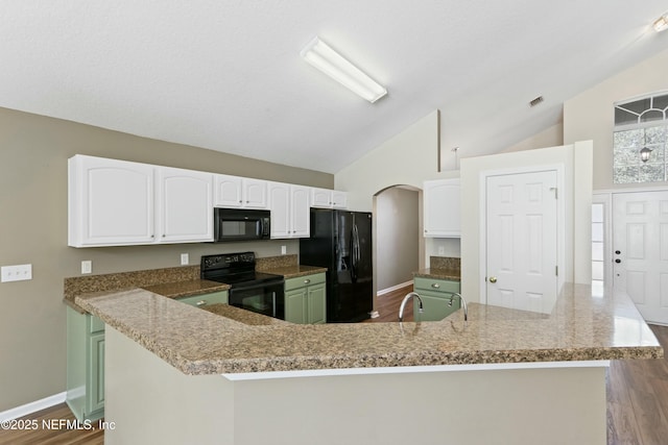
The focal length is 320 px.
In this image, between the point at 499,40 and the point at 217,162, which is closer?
the point at 499,40

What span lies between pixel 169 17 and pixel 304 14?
881 mm

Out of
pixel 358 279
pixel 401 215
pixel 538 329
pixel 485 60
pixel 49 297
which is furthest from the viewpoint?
pixel 401 215

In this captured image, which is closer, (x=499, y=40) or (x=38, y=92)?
(x=38, y=92)

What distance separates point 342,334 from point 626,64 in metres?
5.83

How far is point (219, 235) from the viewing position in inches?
131

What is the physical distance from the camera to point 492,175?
3.23 meters

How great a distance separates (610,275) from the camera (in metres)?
4.82

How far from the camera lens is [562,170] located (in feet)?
9.42

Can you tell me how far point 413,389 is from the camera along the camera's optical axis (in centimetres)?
97

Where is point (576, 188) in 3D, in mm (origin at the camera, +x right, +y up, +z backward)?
(2094, 297, -2801)

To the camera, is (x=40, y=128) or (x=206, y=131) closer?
(x=40, y=128)

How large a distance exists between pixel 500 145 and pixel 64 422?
6.77 meters

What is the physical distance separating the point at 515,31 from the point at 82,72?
355 cm

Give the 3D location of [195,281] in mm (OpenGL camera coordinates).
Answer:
(-1450, -624, -3402)

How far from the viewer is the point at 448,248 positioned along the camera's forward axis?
4285 millimetres

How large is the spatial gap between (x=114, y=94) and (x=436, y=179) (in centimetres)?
353

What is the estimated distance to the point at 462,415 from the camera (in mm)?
983

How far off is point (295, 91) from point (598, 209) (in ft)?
15.6

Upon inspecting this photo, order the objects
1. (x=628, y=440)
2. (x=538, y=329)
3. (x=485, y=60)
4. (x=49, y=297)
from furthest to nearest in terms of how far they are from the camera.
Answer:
1. (x=485, y=60)
2. (x=49, y=297)
3. (x=628, y=440)
4. (x=538, y=329)

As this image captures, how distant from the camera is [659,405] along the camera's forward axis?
256 centimetres

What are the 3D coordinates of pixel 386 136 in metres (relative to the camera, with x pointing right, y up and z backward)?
(0.76, 1.25, -4.69)

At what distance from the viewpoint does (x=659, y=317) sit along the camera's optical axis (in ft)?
14.9
